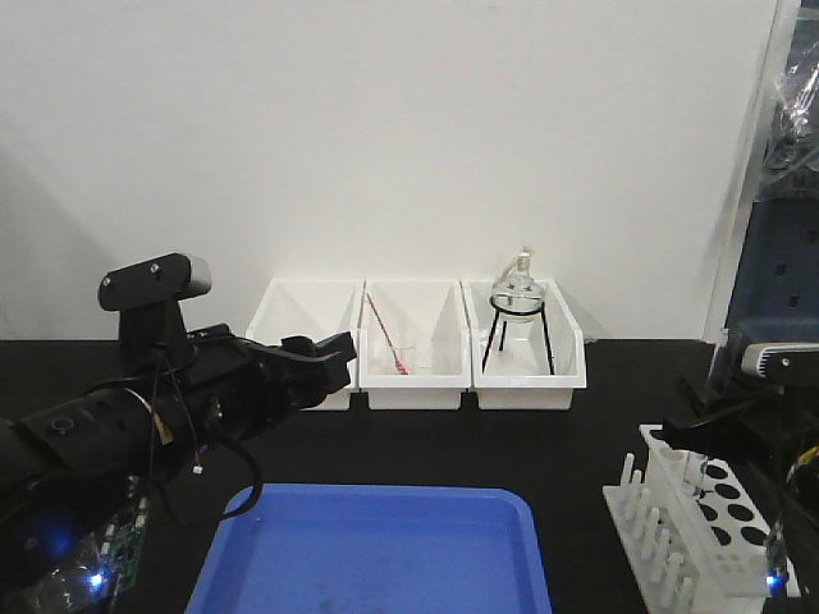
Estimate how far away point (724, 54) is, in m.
0.902
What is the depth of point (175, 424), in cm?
32.3
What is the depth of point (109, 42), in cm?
89.5
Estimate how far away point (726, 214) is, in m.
0.998
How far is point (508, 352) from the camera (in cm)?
103.8
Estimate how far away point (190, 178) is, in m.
0.980
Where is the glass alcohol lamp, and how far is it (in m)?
(518, 297), 0.943 m
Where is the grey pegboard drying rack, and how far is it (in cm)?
(774, 297), 102.6 cm
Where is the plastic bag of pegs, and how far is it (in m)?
(788, 163), 0.876 m
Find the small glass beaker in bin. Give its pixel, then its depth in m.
(405, 358), 0.993 m
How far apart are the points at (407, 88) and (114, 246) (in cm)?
53.7
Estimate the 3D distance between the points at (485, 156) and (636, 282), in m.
0.336
